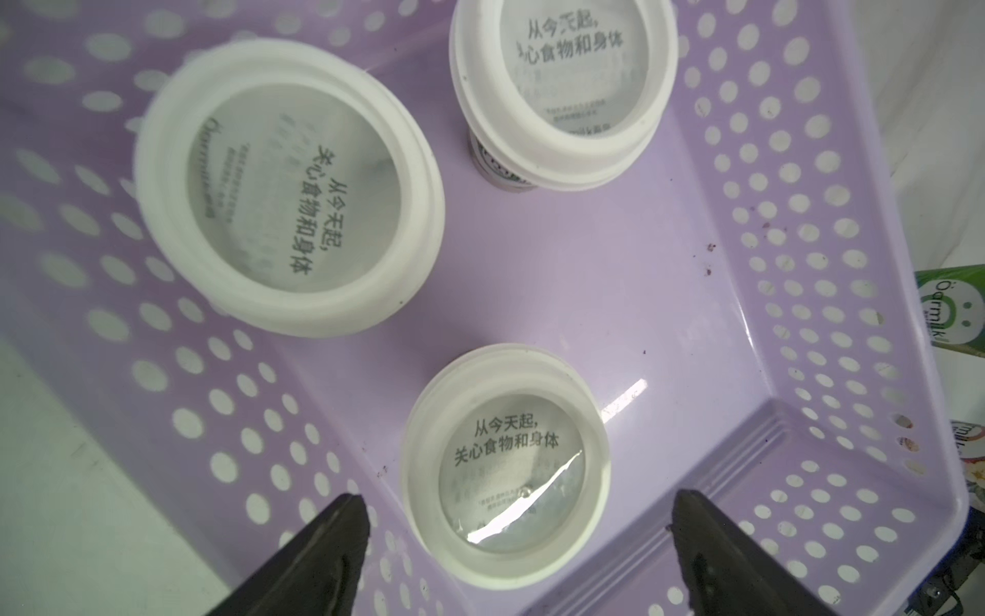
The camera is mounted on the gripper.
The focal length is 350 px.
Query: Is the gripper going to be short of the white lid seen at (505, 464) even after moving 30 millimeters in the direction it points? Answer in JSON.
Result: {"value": false}
